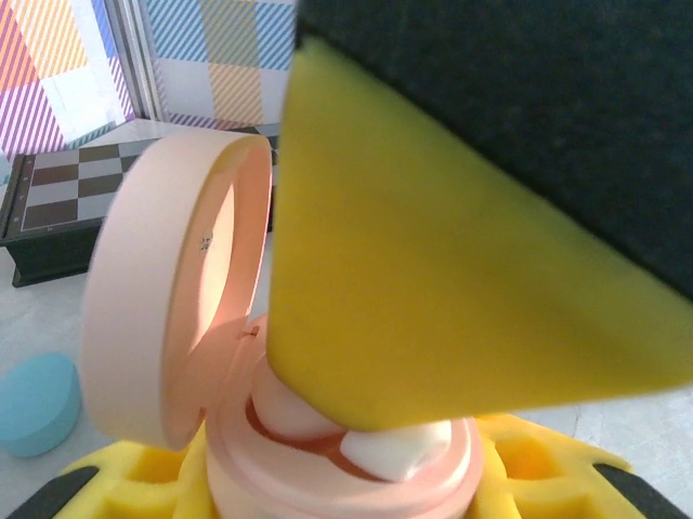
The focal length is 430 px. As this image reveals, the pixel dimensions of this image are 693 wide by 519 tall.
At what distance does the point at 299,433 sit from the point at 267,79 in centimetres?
68.2

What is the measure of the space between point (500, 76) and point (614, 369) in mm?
20

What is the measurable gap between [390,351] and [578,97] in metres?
0.024

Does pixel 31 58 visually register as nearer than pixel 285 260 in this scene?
No

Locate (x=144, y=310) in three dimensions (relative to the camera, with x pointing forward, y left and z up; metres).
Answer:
(0.042, 0.019, -0.005)

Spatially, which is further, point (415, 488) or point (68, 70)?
point (68, 70)

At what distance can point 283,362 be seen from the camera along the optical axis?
0.152 feet

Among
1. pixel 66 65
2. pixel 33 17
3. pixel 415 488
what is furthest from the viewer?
pixel 66 65

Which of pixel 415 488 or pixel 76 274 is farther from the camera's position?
pixel 76 274

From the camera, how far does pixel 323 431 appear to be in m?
0.052

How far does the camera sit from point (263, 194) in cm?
8.6

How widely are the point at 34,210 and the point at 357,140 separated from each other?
43.1cm

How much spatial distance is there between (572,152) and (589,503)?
0.169ft

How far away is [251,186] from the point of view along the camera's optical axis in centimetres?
8.2

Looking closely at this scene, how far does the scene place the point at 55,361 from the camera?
258mm

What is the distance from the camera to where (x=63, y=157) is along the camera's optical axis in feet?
1.470

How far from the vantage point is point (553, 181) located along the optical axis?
0.078ft

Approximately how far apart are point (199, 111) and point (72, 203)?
0.399 m

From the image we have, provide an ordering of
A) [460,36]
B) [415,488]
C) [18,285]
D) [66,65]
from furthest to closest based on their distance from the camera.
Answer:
[66,65] → [18,285] → [415,488] → [460,36]

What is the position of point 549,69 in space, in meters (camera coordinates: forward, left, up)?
(0.023, -0.011, 0.010)

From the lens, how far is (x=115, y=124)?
0.678 metres

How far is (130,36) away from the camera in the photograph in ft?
2.114

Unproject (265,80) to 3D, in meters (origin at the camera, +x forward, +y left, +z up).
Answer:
(0.656, 0.115, 0.280)
